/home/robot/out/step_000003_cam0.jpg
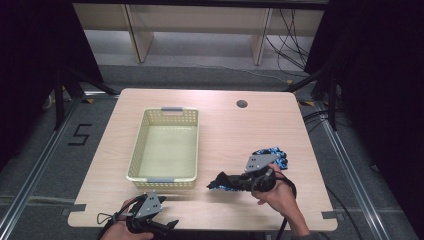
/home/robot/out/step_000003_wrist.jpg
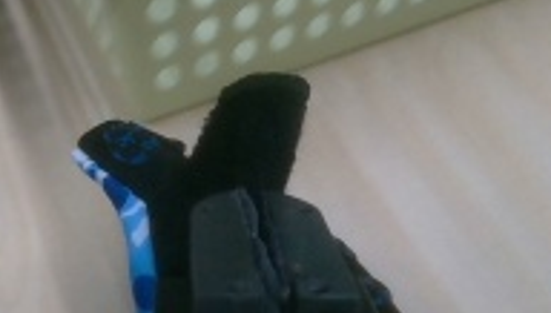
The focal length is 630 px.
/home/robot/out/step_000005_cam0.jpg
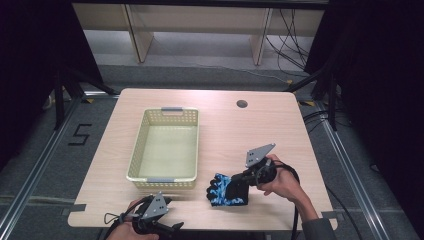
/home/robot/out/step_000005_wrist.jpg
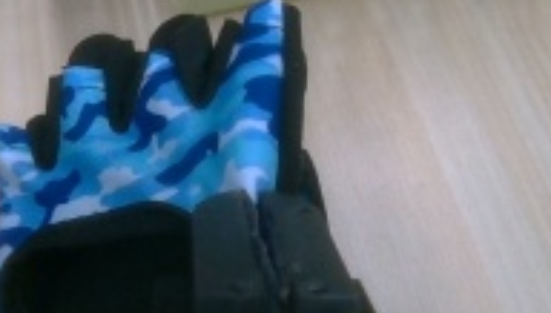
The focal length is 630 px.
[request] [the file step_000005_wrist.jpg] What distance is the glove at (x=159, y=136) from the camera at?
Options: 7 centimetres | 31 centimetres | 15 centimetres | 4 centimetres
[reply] 15 centimetres
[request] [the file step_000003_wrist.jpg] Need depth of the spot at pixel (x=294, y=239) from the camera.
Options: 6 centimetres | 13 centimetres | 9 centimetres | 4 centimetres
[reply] 9 centimetres
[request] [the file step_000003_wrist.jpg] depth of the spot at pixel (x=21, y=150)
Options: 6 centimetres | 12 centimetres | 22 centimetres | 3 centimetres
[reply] 22 centimetres
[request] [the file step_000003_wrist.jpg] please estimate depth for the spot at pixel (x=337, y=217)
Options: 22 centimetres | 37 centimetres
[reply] 22 centimetres
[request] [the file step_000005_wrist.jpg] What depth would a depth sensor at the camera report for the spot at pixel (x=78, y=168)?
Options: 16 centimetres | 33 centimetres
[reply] 16 centimetres
